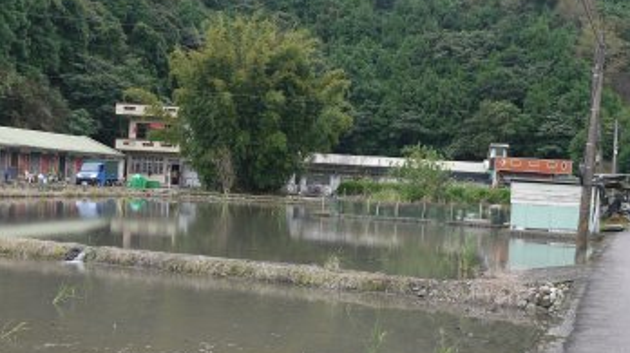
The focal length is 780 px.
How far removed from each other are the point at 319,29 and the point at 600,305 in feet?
232

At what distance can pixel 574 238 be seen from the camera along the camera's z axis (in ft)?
85.3

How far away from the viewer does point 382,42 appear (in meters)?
77.4

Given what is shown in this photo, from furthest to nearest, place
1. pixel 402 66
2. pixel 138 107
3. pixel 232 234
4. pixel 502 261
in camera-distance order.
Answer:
pixel 402 66 → pixel 138 107 → pixel 232 234 → pixel 502 261

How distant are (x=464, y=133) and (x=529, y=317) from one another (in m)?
54.3

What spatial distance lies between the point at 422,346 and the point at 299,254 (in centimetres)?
816

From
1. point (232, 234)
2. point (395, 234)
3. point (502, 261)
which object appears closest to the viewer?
point (502, 261)

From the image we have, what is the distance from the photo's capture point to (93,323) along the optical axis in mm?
9088

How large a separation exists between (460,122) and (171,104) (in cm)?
2413

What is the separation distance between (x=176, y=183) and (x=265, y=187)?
1490 cm

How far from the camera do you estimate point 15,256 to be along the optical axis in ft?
47.3

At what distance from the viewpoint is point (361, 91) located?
6811 centimetres

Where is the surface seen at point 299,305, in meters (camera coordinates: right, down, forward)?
(-0.22, 1.85, 11.20)

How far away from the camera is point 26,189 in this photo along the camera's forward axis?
34646mm

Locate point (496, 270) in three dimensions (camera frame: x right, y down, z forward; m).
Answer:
(3.51, 1.82, 14.95)

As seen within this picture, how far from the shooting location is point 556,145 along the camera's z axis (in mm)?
61161

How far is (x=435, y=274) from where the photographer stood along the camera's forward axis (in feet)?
47.1

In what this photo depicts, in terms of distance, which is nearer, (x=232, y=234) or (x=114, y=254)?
(x=114, y=254)

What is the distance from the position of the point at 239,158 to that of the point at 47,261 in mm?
31545

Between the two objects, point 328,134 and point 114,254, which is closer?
point 114,254

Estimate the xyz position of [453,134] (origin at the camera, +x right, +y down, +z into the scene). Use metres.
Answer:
(11.64, -3.50, 65.33)

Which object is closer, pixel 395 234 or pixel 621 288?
pixel 621 288

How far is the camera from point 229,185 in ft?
149
